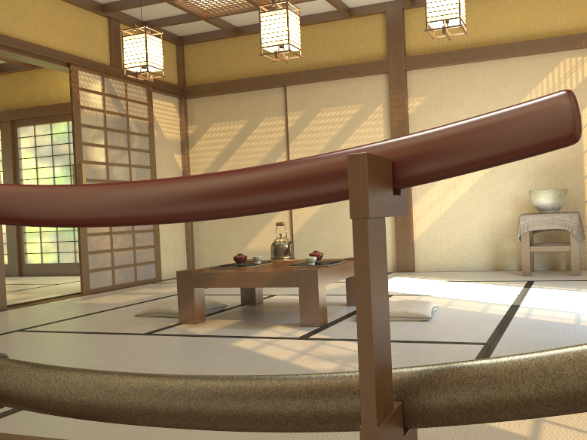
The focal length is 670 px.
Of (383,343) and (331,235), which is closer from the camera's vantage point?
(383,343)

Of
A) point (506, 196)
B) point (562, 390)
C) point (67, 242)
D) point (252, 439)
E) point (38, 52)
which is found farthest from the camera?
point (67, 242)

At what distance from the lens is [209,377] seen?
0.84 m

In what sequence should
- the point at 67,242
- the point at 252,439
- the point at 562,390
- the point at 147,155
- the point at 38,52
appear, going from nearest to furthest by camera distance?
the point at 562,390
the point at 252,439
the point at 38,52
the point at 147,155
the point at 67,242

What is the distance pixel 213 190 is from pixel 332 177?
15cm

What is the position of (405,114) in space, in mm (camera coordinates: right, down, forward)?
(1225, -1162, 7320)

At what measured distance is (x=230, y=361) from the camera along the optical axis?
10.4 feet

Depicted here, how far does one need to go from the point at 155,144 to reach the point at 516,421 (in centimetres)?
654

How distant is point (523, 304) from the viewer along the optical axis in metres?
4.50

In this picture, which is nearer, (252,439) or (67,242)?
(252,439)

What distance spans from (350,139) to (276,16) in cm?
315

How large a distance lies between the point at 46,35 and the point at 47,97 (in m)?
3.15

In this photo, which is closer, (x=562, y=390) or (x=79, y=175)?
(x=562, y=390)

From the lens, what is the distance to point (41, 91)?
31.0 feet

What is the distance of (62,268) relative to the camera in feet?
30.7

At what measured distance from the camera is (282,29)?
4.63 m

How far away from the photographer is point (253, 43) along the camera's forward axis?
26.6ft

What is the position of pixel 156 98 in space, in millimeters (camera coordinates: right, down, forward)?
(-1632, -1449, 8037)

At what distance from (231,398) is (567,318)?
351 cm

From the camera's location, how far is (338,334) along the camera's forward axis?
3.73 meters

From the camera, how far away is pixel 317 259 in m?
4.58

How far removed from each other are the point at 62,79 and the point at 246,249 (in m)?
3.60

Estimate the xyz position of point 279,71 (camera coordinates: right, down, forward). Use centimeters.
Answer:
(-17, -176, 799)
